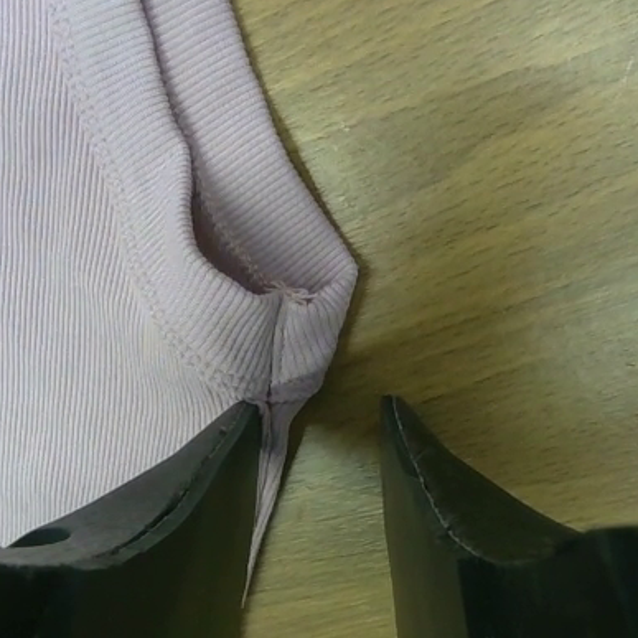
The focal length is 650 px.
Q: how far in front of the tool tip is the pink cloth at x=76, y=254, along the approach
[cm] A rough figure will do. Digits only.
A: 3
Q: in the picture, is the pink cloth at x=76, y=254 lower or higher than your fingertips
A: higher
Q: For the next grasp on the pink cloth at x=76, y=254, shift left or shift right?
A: left
